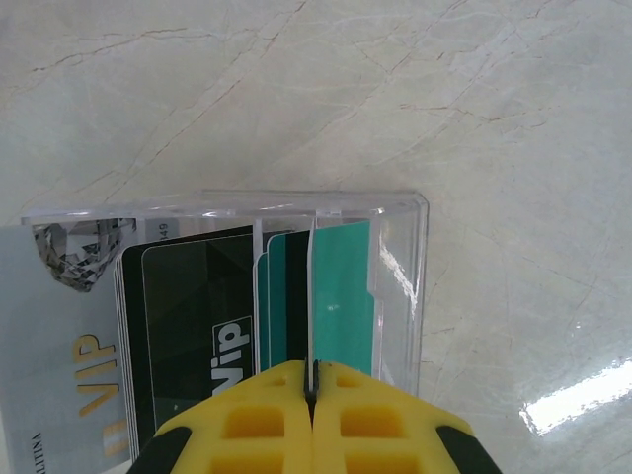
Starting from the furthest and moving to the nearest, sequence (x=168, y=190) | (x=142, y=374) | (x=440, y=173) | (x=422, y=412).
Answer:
(x=168, y=190)
(x=440, y=173)
(x=142, y=374)
(x=422, y=412)

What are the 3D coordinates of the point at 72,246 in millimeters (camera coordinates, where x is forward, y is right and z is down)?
(111, -69, 2)

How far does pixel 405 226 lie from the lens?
0.15 meters

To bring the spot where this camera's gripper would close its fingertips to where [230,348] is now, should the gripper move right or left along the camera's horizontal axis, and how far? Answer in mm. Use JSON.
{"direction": "left", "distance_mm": 27}

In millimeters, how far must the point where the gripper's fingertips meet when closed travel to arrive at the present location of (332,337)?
32

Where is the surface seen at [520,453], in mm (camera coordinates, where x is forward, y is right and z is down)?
(157, 86, 88)

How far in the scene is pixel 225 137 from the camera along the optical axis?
15.8 centimetres

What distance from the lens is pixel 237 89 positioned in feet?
0.51

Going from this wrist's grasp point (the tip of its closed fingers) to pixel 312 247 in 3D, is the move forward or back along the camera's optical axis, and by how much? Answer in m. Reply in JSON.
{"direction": "forward", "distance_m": 0.023}

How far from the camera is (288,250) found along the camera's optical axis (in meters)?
0.11

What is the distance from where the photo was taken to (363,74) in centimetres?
14.4

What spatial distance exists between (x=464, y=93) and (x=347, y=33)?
0.05 meters

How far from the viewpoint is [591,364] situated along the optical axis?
146 mm

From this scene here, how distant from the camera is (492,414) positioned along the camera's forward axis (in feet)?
0.51

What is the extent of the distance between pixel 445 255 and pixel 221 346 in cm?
8.9

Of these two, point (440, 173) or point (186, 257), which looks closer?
point (186, 257)

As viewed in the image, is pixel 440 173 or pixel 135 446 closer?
pixel 135 446

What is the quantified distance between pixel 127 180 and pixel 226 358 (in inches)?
3.76

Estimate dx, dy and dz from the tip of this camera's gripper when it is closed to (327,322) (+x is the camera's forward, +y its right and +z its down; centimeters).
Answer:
(3.0, 0.5, -0.9)

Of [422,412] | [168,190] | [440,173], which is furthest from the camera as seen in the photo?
[168,190]

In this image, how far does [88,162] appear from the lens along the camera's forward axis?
17.3 cm

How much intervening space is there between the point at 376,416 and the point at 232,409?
0.085 feet

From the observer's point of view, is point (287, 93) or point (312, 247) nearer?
point (312, 247)

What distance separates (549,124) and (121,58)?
0.17 meters

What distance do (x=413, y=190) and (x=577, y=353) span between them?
88mm

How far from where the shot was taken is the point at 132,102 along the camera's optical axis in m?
0.16

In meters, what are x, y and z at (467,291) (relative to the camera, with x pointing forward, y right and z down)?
(0.150, 0.061, 0.021)
